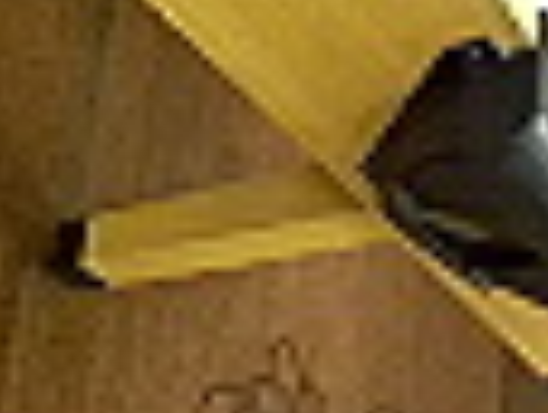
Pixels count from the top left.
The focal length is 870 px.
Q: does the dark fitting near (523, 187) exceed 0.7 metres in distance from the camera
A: no
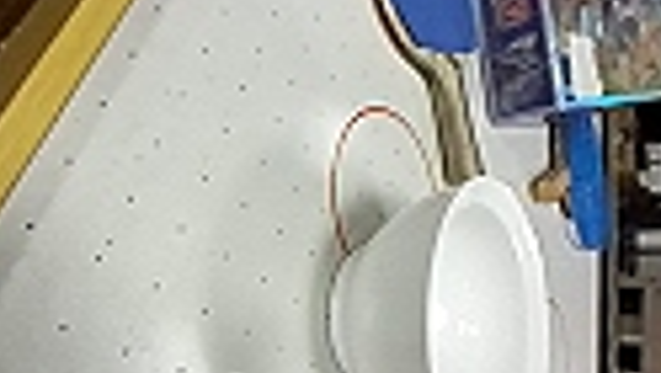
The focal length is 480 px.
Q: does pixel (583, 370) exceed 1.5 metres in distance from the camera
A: no
